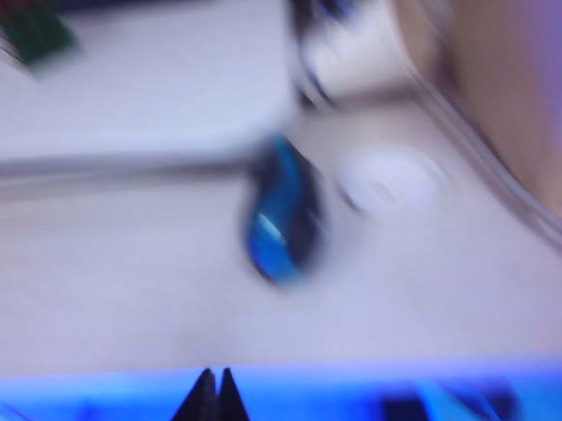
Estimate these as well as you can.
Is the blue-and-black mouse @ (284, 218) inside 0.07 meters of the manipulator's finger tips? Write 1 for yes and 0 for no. 0
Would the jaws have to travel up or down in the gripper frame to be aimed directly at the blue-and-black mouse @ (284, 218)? down
